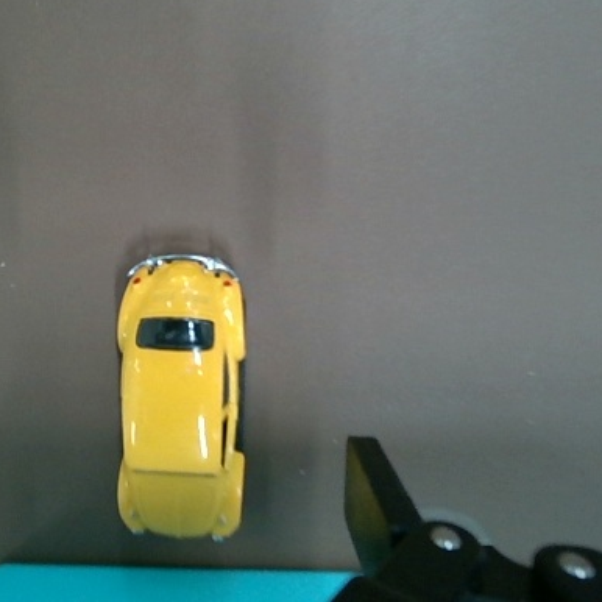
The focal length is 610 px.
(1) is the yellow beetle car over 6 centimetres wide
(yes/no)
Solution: no
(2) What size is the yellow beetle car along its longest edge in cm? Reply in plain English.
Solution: The real-world length of the yellow beetle car comes to approximately 9.5 centimetres.
